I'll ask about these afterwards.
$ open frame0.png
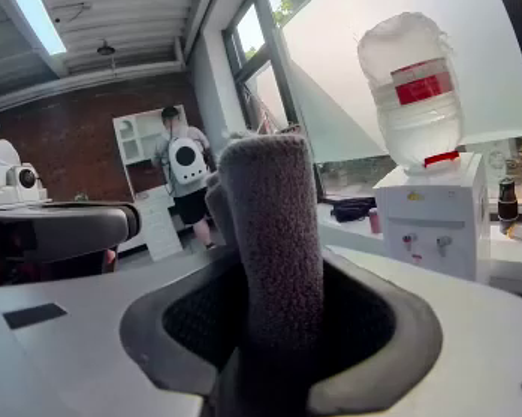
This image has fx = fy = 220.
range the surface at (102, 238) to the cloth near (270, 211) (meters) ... 0.12
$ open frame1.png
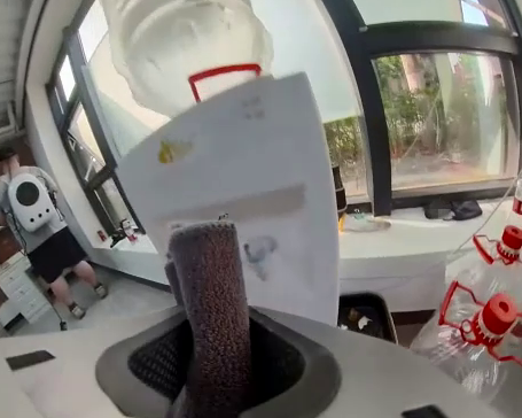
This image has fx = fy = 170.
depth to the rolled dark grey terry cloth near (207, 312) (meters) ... 0.07
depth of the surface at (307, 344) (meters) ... 0.06
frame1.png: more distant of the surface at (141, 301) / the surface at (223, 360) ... surface at (141, 301)
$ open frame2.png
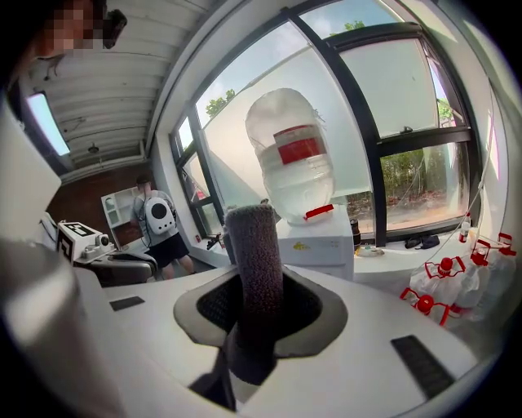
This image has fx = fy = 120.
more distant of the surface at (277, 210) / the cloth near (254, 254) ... surface at (277, 210)
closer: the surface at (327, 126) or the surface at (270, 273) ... surface at (270, 273)
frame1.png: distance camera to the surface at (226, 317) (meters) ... 0.07
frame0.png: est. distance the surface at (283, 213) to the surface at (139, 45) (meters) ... 3.71
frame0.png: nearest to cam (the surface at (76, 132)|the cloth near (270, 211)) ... cloth near (270, 211)
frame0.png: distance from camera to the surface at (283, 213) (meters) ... 0.08
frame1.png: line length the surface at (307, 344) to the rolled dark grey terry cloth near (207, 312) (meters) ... 0.05
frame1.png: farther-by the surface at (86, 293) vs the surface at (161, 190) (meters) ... 0.99
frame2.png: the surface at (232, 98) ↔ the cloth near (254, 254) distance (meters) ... 1.58
